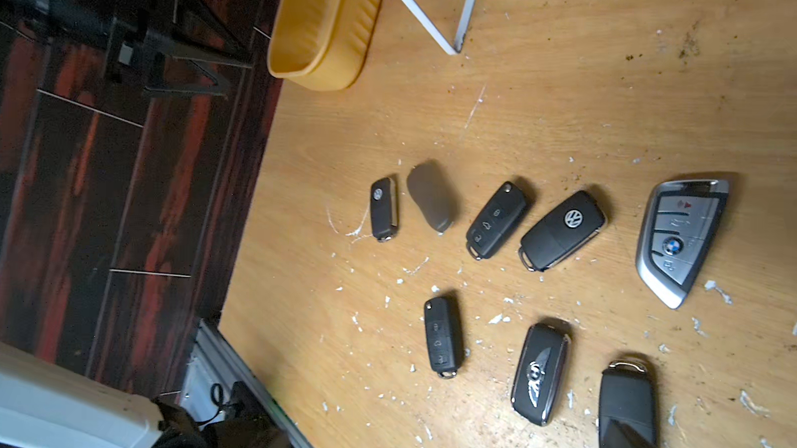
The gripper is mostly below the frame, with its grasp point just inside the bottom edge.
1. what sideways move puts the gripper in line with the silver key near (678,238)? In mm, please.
Right: 150 mm
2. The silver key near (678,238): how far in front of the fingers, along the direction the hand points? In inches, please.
5.2 in
